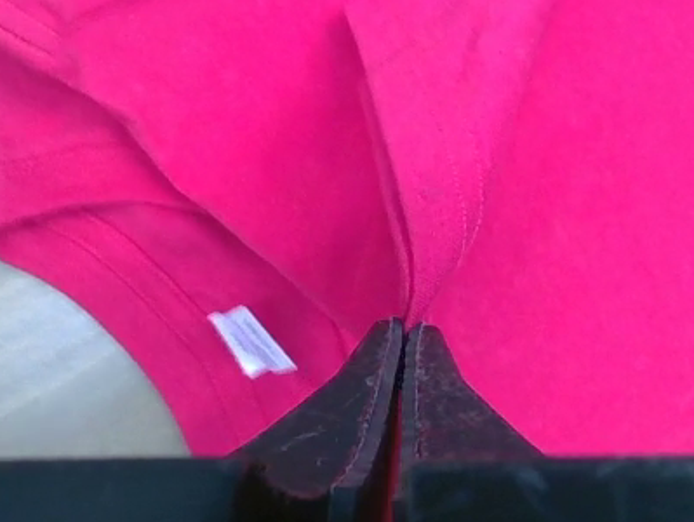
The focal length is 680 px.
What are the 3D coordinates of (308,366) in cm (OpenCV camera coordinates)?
(-1.3, 3.7, 24.5)

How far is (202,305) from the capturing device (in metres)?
0.244

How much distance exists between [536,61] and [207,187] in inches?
5.39

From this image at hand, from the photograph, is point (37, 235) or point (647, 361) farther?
point (647, 361)

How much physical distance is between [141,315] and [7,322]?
43 millimetres

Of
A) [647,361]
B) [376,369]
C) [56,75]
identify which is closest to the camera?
[376,369]

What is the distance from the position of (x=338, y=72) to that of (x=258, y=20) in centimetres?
3.3

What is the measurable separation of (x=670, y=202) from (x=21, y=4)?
0.246m

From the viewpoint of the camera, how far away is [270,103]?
24.7 centimetres

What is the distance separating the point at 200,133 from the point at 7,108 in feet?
0.199

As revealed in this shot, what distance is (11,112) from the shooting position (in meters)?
0.236

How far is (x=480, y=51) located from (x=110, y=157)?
0.133 m

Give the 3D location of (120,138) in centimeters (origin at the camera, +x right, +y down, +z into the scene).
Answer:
(-7.5, -4.1, 24.0)

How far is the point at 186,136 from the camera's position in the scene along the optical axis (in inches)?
9.49

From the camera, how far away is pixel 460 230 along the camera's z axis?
24.6 cm

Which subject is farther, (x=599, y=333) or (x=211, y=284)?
(x=599, y=333)

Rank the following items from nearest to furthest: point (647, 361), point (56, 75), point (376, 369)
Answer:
point (376, 369)
point (56, 75)
point (647, 361)

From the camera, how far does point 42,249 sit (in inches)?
9.38

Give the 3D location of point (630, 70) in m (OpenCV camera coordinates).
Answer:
(0.118, -0.080, 0.272)

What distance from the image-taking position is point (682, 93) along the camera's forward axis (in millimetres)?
274

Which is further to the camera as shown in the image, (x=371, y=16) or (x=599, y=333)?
(x=599, y=333)

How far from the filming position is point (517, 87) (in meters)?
0.248

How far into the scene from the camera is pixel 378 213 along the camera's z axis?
24.9cm
